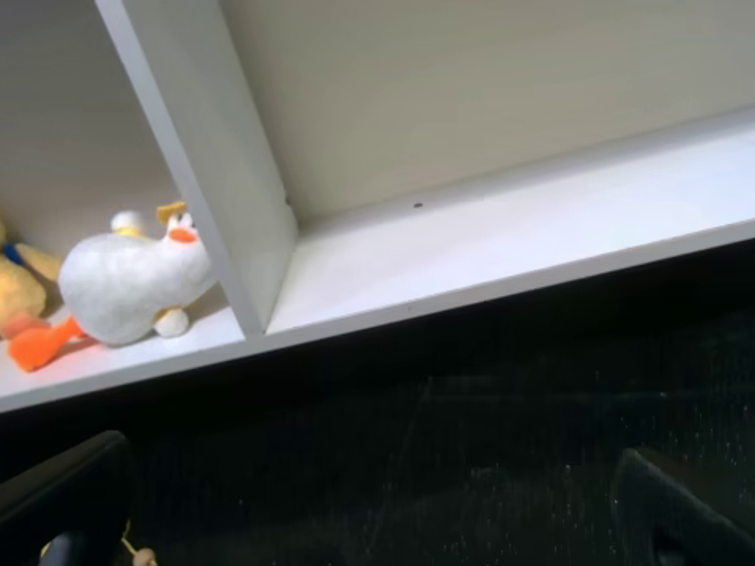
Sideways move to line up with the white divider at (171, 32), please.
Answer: 12.4cm left.
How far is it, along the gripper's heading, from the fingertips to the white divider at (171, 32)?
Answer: 25.1cm.
